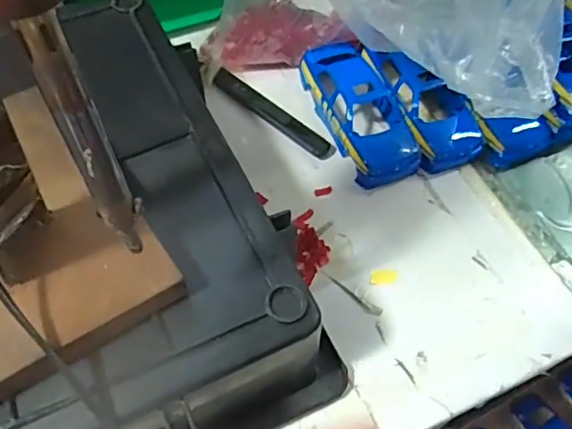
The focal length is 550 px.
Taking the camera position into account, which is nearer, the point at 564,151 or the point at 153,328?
the point at 153,328

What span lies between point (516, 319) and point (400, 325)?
3.14 inches

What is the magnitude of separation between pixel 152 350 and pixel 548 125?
0.352m

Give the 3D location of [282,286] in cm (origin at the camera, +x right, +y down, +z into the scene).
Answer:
(-0.2, 3.6, 26.9)

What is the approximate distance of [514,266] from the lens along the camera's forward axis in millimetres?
387

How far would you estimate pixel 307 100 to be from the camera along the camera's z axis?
0.454m

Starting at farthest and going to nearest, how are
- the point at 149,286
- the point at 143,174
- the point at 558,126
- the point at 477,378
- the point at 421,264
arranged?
1. the point at 558,126
2. the point at 421,264
3. the point at 477,378
4. the point at 143,174
5. the point at 149,286

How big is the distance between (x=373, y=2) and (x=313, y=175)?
5.23 inches

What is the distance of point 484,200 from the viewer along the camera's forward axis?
1.364 feet

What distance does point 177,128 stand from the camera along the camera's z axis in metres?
0.319

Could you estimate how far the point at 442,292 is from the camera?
1.220 feet

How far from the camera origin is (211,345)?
0.834ft

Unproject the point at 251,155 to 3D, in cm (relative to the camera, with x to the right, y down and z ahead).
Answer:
(-2.7, -4.5, 42.0)

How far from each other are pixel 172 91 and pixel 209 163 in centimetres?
5.8

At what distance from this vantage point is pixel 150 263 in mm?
256

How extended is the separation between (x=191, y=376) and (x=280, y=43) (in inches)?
11.53

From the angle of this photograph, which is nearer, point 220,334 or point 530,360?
point 220,334

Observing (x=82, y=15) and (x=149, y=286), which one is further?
(x=82, y=15)

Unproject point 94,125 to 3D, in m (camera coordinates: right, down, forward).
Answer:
(-0.057, -0.026, 0.163)

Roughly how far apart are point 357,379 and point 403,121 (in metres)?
0.199

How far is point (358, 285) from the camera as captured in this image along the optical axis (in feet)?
1.219

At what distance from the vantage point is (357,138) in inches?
16.15

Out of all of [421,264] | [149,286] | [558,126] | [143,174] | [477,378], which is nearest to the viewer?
[149,286]
